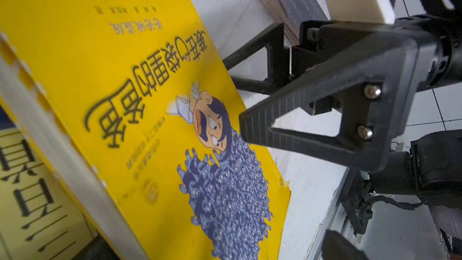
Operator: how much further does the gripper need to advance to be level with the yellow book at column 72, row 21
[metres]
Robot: 0.024 metres
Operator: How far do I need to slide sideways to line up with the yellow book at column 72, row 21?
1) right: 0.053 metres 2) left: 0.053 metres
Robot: 2)
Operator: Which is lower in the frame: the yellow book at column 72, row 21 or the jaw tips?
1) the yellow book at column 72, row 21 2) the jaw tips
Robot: 2)
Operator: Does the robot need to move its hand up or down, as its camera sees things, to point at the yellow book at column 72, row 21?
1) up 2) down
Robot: 1)
